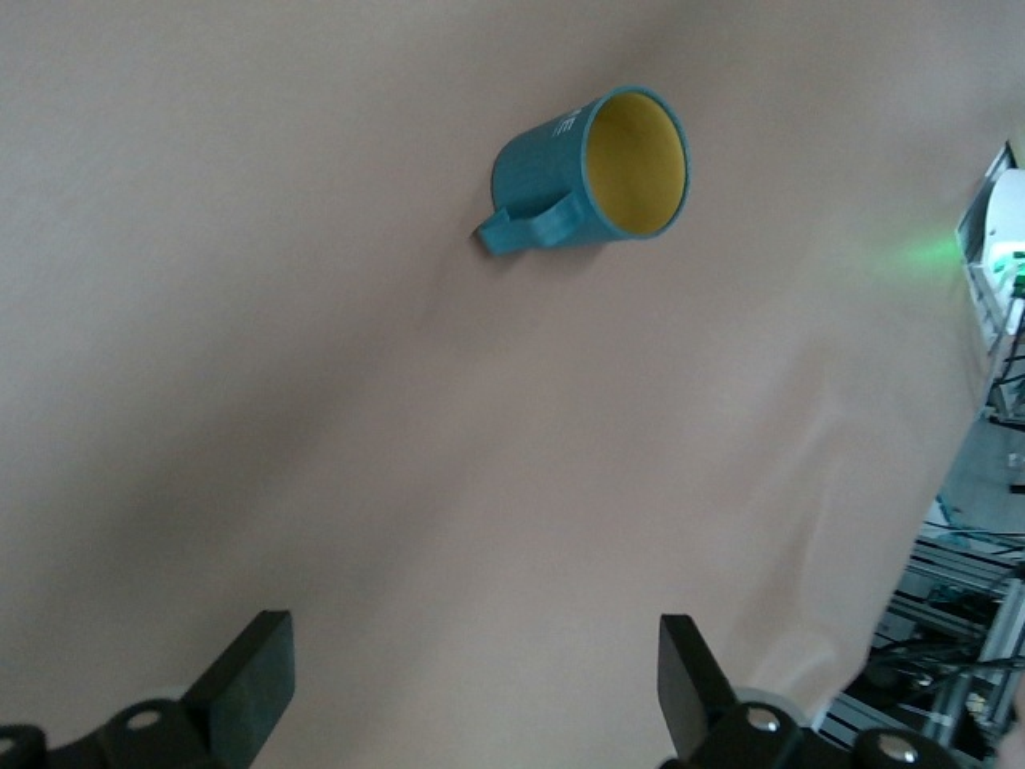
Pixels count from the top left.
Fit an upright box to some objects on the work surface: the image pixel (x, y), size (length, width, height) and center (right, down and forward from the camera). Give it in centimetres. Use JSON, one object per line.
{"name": "blue mug", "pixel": [665, 146], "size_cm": [10.3, 7.9, 9.5], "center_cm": [3.4, -12.2, 37.1]}

